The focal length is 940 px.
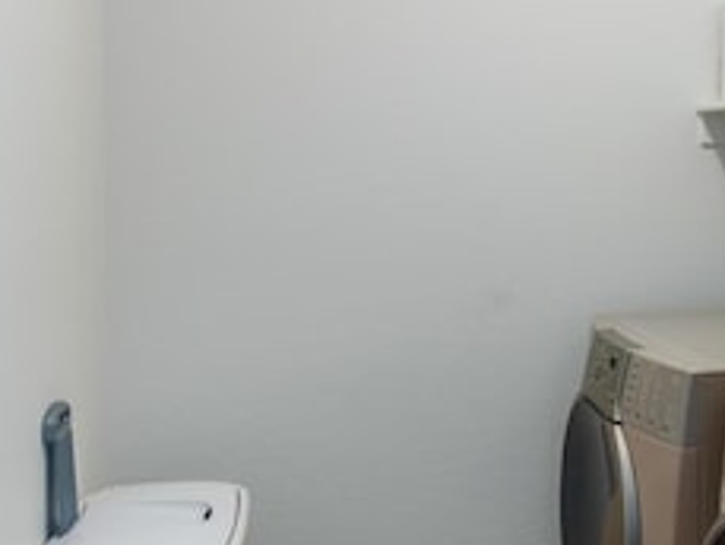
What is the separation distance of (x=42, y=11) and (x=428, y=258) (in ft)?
3.47

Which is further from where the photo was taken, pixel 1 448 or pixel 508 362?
pixel 508 362

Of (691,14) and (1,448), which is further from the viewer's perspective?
(691,14)

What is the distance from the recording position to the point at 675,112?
2.40 metres

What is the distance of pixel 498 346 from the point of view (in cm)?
243

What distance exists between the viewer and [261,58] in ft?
7.64

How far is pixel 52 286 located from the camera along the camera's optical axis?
188 cm

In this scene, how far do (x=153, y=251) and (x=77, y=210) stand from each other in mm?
299

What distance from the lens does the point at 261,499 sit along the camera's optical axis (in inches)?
96.0

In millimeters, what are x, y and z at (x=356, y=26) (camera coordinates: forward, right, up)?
(2329, -9, 616)

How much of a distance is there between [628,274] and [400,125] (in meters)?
0.72

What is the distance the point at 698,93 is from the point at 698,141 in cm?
13

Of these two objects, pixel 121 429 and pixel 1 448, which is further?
pixel 121 429

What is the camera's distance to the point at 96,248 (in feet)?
7.43

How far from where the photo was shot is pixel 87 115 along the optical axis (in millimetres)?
2169

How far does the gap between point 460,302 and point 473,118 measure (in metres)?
0.47

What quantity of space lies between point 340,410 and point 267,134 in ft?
2.30

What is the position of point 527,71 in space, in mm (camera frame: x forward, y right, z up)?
(2360, 428, 523)

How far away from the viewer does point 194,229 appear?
236cm

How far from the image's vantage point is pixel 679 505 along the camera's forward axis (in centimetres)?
166

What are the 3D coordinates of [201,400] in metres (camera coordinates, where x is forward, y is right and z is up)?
(2.40, -0.36, -0.29)
